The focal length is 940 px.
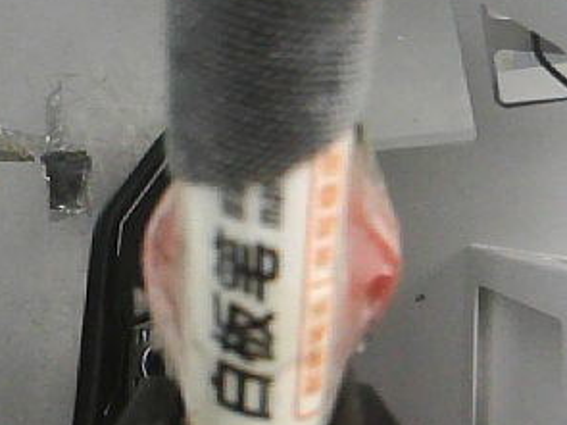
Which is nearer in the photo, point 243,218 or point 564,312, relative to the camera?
point 243,218

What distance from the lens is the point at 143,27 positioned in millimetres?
1087

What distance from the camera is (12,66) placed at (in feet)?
3.396

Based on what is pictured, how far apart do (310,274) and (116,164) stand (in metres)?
0.983

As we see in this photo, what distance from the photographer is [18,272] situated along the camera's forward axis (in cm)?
100.4

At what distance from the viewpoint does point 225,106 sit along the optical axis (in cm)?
8.0

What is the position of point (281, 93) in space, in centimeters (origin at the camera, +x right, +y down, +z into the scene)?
(0.0, -1.0, 7.8)

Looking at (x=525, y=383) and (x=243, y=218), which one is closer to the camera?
(x=243, y=218)

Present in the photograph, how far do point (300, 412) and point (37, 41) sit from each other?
101.0cm

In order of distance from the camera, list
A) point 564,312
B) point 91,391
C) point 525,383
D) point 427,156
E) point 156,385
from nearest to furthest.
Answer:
point 156,385 → point 564,312 → point 525,383 → point 427,156 → point 91,391

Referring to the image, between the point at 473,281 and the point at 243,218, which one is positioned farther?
the point at 473,281

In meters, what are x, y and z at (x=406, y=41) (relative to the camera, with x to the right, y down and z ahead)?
(0.153, -0.213, 1.188)

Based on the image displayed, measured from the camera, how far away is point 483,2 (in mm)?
463

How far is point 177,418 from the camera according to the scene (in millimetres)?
108

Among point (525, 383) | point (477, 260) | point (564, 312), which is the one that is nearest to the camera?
point (564, 312)

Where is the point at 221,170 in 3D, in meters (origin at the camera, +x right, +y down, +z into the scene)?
(-0.005, -0.004, 0.084)

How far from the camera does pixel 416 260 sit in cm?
60.3

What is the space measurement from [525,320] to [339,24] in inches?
17.44

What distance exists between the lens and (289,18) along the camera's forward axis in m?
0.074

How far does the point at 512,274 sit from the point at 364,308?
363mm

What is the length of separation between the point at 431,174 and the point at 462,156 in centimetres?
3.0

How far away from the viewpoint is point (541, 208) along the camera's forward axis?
1.691ft
